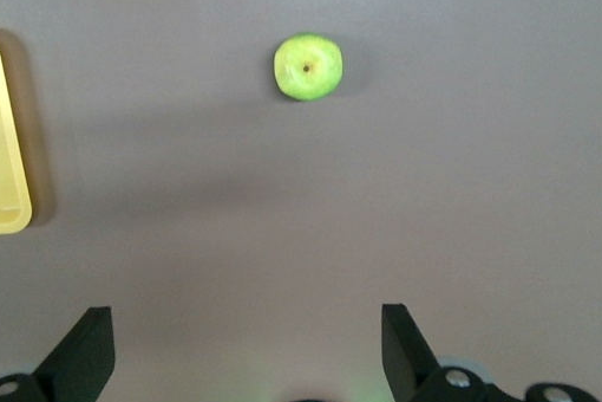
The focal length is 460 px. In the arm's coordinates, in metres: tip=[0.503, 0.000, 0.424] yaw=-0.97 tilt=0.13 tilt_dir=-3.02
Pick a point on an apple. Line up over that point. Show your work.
Apple: pixel (307, 66)
Spot straight below the gripper: (285, 118)
Gap right in the image ≈ 0.027 m
Gap up in the image ≈ 0.068 m
Image right, in the arm's axes = (cos(yaw), sin(yaw)) = (cos(-0.97), sin(-0.97)) = (0.565, -0.825)
Image up, in the arm's axes = (-sin(yaw), cos(yaw)) = (0.825, 0.565)
Move = gap right · image right + gap up · image up = 0.027 · (0.565, -0.825) + 0.068 · (0.825, 0.565) = (0.071, 0.016) m
Goal = tip + move = (0.503, 0.000) + (0.071, 0.016) = (0.574, 0.016) m
Distance to move = √(0.071² + 0.016²) = 0.073 m
Lined up before moving (within 0.02 m)? 0.073 ≥ 0.02, so no
